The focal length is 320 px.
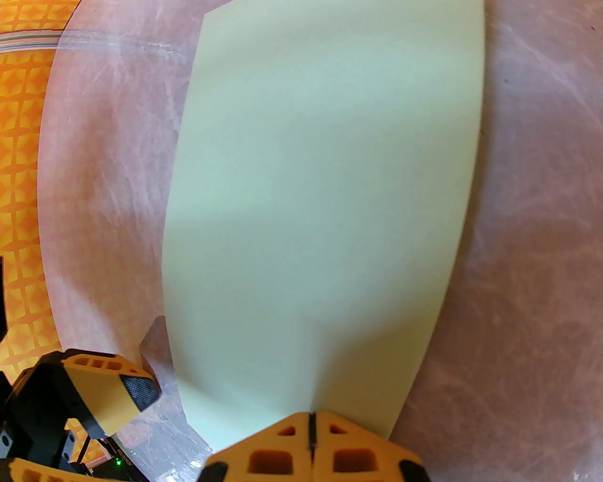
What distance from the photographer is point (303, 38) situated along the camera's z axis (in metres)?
0.069

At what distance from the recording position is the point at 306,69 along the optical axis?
0.071m

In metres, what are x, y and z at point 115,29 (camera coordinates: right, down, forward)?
(-0.133, -0.160, 0.138)

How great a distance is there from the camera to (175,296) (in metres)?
0.124

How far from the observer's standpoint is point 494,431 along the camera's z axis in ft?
0.195

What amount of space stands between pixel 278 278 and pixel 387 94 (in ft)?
0.184

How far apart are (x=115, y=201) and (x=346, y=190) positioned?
0.138 metres

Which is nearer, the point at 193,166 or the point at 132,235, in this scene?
the point at 193,166

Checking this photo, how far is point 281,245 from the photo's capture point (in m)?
0.086

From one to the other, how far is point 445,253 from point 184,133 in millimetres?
96

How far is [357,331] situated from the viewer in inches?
3.02

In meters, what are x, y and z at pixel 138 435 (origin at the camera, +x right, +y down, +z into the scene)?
(-0.160, 0.168, 0.231)

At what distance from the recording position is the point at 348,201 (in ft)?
0.236

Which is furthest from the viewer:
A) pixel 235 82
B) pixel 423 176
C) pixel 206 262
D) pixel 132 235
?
pixel 132 235

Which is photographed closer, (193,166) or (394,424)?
(394,424)

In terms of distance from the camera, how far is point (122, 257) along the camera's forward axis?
152 millimetres

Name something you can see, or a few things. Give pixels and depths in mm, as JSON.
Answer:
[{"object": "paper", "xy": [320, 212], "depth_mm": 77}]

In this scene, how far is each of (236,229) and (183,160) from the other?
0.037 meters
